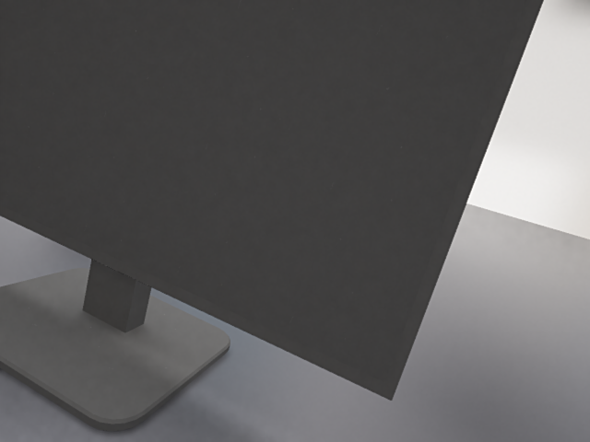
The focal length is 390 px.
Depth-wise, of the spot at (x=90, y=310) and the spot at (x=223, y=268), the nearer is the spot at (x=223, y=268).
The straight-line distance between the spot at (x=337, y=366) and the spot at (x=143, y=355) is 176 millimetres.
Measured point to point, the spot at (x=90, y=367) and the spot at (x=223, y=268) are 133 millimetres apart.
